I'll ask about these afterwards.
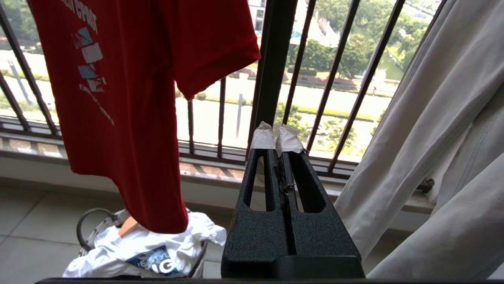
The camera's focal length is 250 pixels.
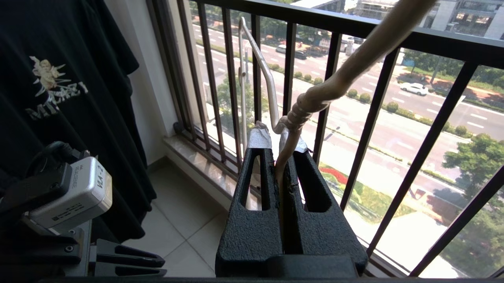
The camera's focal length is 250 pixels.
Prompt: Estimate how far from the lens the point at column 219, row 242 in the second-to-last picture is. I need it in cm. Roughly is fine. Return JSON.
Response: {"answer_cm": 80}

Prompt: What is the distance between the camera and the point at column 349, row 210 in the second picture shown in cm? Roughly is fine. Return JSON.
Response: {"answer_cm": 85}

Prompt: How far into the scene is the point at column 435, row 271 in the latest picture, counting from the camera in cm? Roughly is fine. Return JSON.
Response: {"answer_cm": 73}

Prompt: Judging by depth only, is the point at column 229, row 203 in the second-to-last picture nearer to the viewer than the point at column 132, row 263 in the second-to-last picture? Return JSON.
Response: {"answer": false}

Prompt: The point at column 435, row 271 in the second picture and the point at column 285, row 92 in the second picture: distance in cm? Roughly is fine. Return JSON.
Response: {"answer_cm": 68}

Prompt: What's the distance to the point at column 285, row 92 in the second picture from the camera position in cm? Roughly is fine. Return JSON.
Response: {"answer_cm": 79}

